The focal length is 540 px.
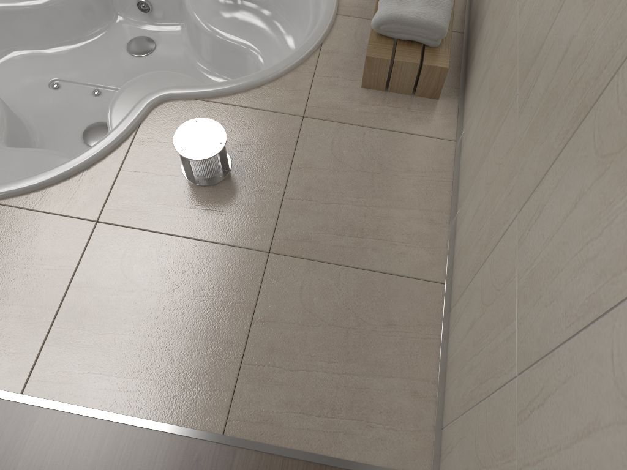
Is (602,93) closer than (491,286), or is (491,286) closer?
(602,93)

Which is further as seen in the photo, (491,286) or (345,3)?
(345,3)

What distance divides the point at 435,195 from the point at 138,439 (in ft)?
3.39

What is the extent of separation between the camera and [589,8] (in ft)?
2.69

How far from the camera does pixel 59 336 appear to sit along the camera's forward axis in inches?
54.3

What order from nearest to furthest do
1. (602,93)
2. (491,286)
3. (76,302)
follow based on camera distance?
(602,93) → (491,286) → (76,302)

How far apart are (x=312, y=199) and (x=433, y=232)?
14.2 inches

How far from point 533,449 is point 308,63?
1.46 metres

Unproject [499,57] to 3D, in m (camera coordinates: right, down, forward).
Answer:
(0.47, -0.45, 1.38)

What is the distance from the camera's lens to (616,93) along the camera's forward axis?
2.22 feet

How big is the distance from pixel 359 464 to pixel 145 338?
61cm

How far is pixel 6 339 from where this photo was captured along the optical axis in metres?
1.37

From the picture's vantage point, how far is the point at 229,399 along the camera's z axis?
4.31ft

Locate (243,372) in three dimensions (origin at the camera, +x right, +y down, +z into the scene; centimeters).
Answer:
(-17, 34, 135)

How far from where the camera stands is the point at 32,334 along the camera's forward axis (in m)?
1.38

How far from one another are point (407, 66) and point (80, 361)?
49.7 inches

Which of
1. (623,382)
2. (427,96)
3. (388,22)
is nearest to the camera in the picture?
(623,382)

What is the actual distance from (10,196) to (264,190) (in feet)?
2.40

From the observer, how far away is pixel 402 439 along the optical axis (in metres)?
1.28

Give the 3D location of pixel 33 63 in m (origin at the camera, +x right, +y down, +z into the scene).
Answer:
(-1.39, -0.85, 2.69)

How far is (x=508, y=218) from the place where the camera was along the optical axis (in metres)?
1.05

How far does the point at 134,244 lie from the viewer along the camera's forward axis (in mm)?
1510

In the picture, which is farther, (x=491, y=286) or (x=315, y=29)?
(x=315, y=29)
